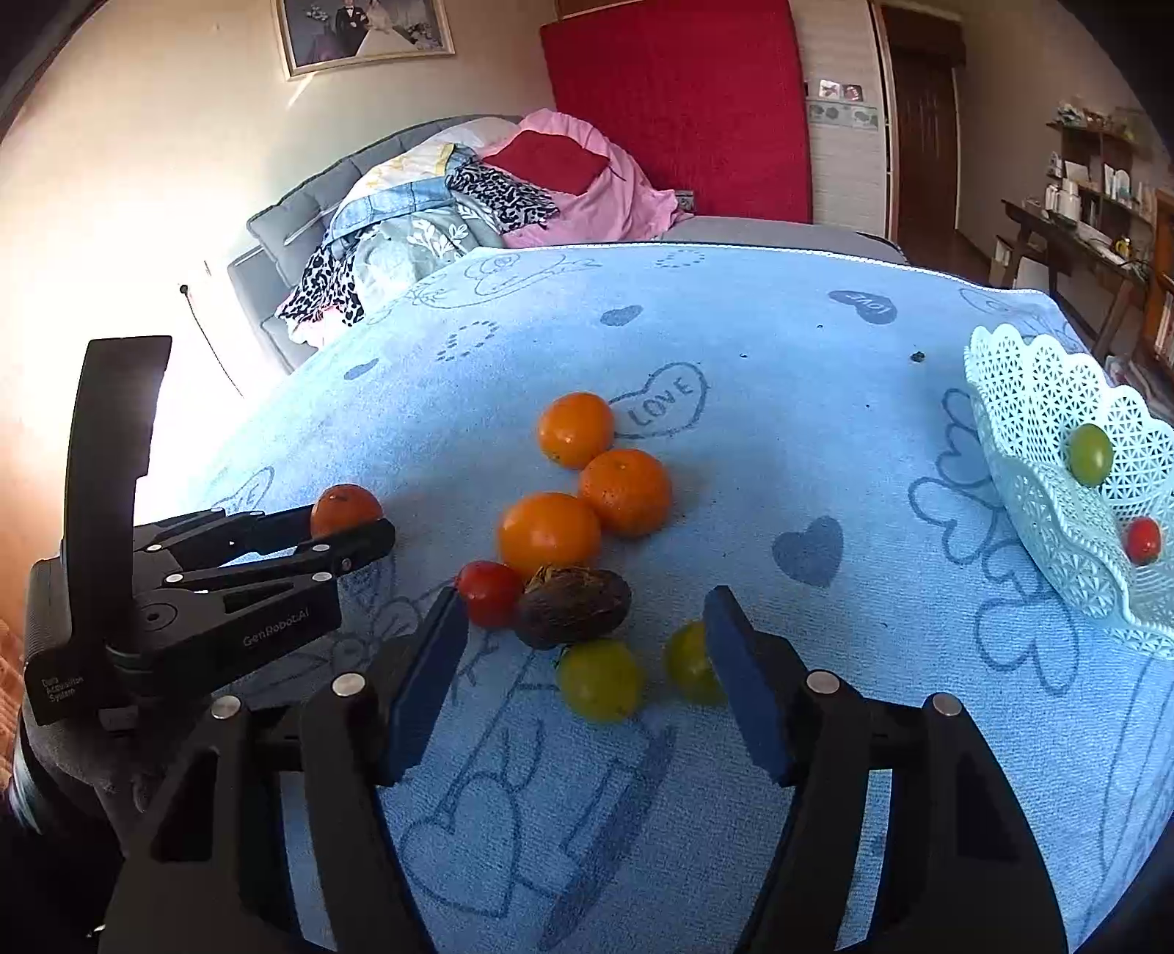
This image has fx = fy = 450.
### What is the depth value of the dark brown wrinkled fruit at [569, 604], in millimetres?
138 millimetres.

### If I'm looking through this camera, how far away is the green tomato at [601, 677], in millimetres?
127 millimetres.

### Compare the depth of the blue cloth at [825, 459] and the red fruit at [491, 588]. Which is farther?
The blue cloth.

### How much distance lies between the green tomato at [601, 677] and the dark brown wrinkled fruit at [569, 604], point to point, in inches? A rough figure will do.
1 inch.

